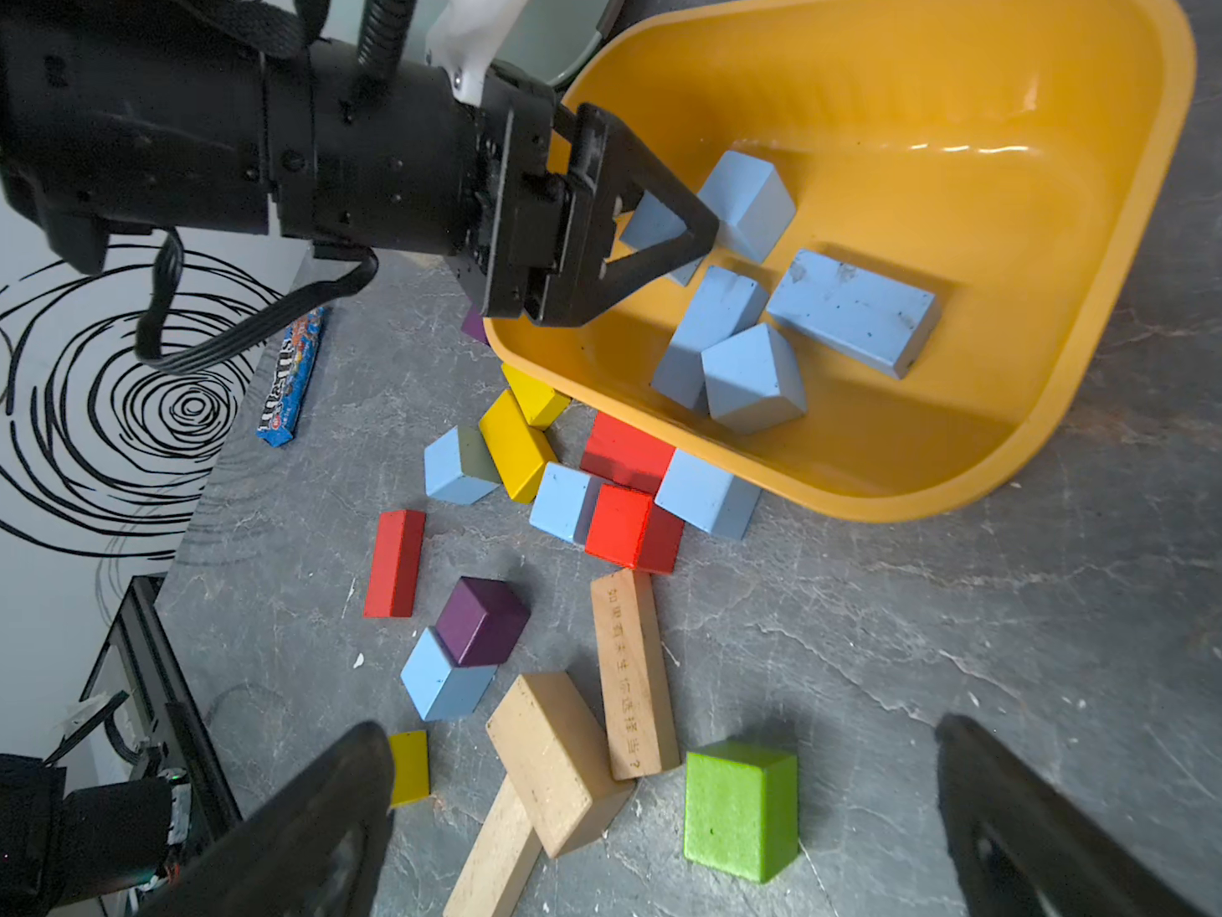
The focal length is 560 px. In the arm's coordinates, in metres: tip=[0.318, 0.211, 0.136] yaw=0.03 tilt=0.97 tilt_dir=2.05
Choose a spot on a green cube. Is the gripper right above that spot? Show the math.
Green cube: pixel (742, 837)
Spot straight below the gripper: (861, 706)
Error right in the picture ≈ -0.033 m
Error up in the picture ≈ -0.036 m
Picture right, in the arm's axes = (cos(yaw), sin(yaw)) = (cos(0.03), sin(0.03)) = (1.000, 0.030)
Picture up, in the arm's axes = (-sin(yaw), cos(yaw)) = (-0.030, 1.000)
Move = error right · picture right + error up · picture up = -0.033 · (1.000, 0.030) + (-0.036) · (-0.030, 1.000) = (-0.032, -0.037) m
Goal = tip + move = (0.318, 0.211) + (-0.032, -0.037) = (0.286, 0.174) m
Distance to move = √((-0.032)² + (-0.037)²) = 0.049 m
Lined up (within 0.02 m)? 0.049 ≥ 0.02, so no
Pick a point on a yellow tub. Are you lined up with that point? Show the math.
Yellow tub: pixel (960, 108)
Spot straight below the gripper: (861, 706)
Error right in the picture ≈ 0.067 m
Error up in the picture ≈ 0.195 m
Picture right, in the arm's axes = (cos(yaw), sin(yaw)) = (cos(0.03), sin(0.03)) = (1.000, 0.030)
Picture up, in the arm's axes = (-sin(yaw), cos(yaw)) = (-0.030, 1.000)
Move = error right · picture right + error up · picture up = 0.067 · (1.000, 0.030) + 0.195 · (-0.030, 1.000) = (0.061, 0.197) m
Goal = tip + move = (0.318, 0.211) + (0.061, 0.197) = (0.379, 0.408) m
Distance to move = √(0.061² + 0.197²) = 0.206 m
Lined up (within 0.02 m)? 0.206 ≥ 0.02, so no
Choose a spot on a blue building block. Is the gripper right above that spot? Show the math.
Blue building block: pixel (865, 314)
Spot straight below the gripper: (861, 706)
Error right in the picture ≈ 0.023 m
Error up in the picture ≈ 0.127 m
Picture right, in the arm's axes = (cos(yaw), sin(yaw)) = (cos(0.03), sin(0.03)) = (1.000, 0.030)
Picture up, in the arm's axes = (-sin(yaw), cos(yaw)) = (-0.030, 1.000)
Move = error right · picture right + error up · picture up = 0.023 · (1.000, 0.030) + 0.127 · (-0.030, 1.000) = (0.019, 0.128) m
Goal = tip + move = (0.318, 0.211) + (0.019, 0.128) = (0.337, 0.339) m
Distance to move = √(0.019² + 0.128²) = 0.129 m
Lined up (within 0.02 m)? 0.129 ≥ 0.02, so no
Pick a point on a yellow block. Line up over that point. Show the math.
Yellow block: pixel (520, 450)
Spot straight below the gripper: (861, 706)
Error right in the picture ≈ -0.165 m
Error up in the picture ≈ 0.112 m
Picture right, in the arm's axes = (cos(yaw), sin(yaw)) = (cos(0.03), sin(0.03)) = (1.000, 0.030)
Picture up, in the arm's axes = (-sin(yaw), cos(yaw)) = (-0.030, 1.000)
Move = error right · picture right + error up · picture up = -0.165 · (1.000, 0.030) + 0.112 · (-0.030, 1.000) = (-0.168, 0.107) m
Goal = tip + move = (0.318, 0.211) + (-0.168, 0.107) = (0.150, 0.318) m
Distance to move = √((-0.168)² + 0.107²) = 0.199 m
Already lined up (within 0.02 m)? 0.199 ≥ 0.02, so no
